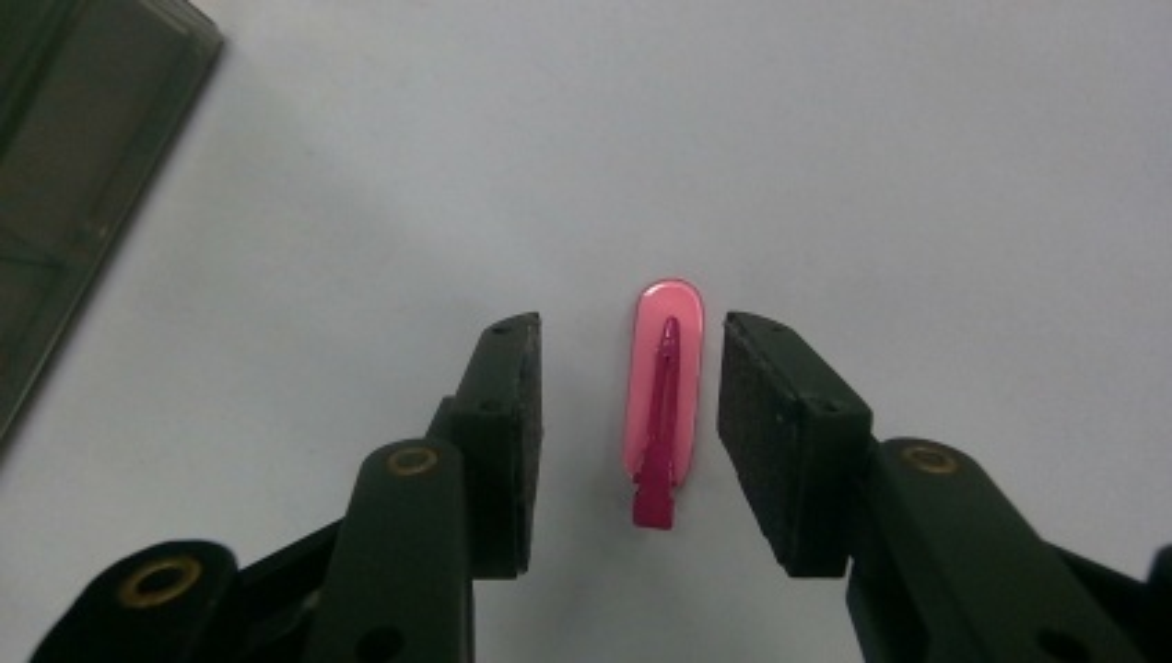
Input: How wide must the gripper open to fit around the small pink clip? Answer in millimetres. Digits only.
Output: 15
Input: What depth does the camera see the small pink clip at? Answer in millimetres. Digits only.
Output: 134
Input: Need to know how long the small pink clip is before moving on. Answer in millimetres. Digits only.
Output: 54
